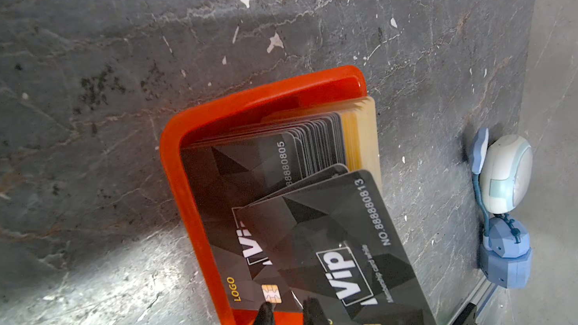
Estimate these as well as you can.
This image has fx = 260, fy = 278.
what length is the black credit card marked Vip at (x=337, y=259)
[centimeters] 2.6 centimeters
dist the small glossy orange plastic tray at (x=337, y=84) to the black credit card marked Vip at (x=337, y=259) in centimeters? 7.0 centimeters
